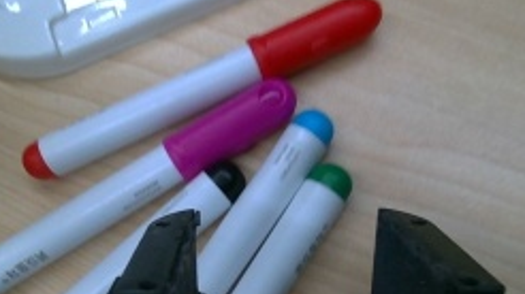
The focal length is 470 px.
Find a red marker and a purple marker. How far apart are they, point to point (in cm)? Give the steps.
Red marker: pixel (327, 30), depth ≈ 15.9 cm
Purple marker: pixel (220, 135), depth ≈ 15.6 cm
Gap in the image plane ≈ 5.1 cm
Depth gap = 15.9 - 15.6 = 0.3 cm
Distance = √(gap in the image plane² + depth gap²) = √(5.1² + 0.3²) = 5.1 cm
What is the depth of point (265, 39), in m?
0.16
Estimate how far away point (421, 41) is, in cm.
16.8
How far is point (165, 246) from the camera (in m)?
0.09
